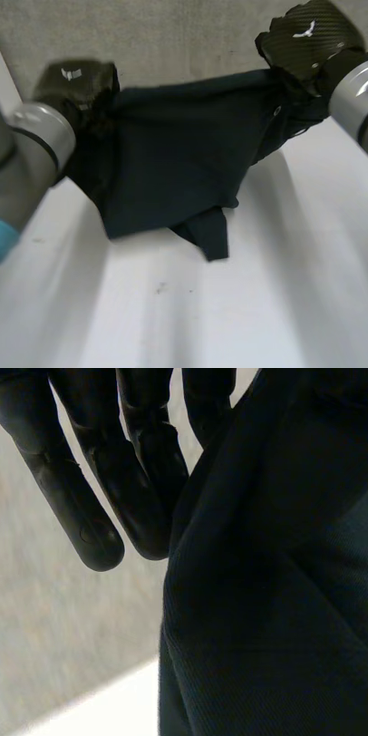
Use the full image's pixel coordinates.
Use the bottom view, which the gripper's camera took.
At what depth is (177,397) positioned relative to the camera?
665 mm

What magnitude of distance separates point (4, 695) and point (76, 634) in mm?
161

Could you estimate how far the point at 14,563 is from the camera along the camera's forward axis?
0.616m

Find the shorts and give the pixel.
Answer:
(340, 597)

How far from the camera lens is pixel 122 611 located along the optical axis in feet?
2.210

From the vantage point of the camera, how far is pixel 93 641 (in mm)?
663

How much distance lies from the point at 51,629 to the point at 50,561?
12.3 centimetres

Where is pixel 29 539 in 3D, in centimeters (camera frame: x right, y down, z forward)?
(-26.5, -2.1, 61.9)

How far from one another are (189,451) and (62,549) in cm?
29.6

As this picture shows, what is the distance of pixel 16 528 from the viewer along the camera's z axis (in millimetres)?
612

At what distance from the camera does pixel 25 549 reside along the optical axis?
24.37 inches

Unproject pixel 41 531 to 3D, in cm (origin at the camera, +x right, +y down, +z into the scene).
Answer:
(-24.6, -3.5, 62.3)

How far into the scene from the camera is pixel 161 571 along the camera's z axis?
68.5 cm

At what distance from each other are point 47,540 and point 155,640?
10.75 inches

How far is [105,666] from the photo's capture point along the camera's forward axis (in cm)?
67.4
